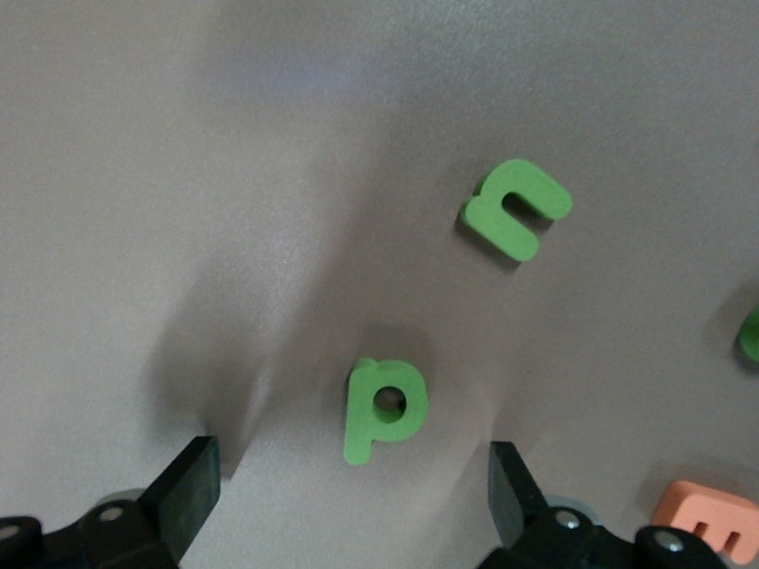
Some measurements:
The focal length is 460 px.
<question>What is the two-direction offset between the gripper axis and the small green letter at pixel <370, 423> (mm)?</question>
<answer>Shift it 7 mm right and 23 mm up.</answer>
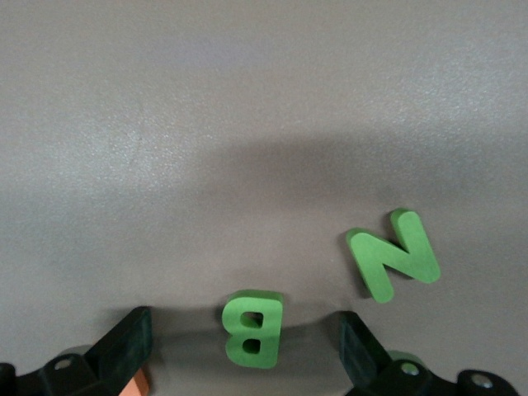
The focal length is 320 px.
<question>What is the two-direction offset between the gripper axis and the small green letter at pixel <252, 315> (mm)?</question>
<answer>Shift it 4 mm right and 15 mm up.</answer>
